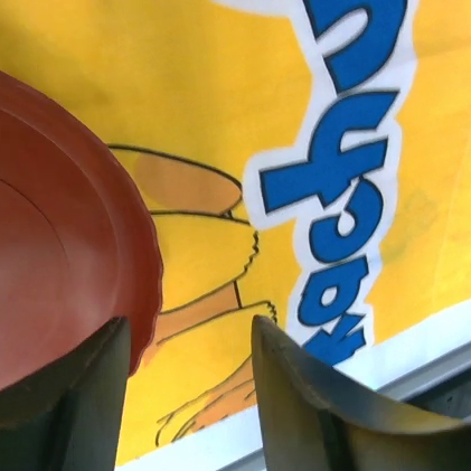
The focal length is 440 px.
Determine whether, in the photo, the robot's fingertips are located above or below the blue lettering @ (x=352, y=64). below
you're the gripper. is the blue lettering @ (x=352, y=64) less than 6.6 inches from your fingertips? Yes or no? yes
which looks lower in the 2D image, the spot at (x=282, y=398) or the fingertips the spot at (x=282, y=398)
